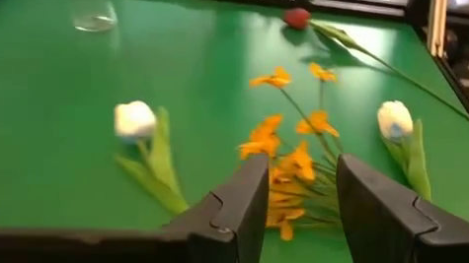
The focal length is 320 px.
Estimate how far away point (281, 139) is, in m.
0.35
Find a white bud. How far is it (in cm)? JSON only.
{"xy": [393, 114], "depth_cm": 36.0}
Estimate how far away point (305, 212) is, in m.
0.29
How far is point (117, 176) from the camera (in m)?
0.29
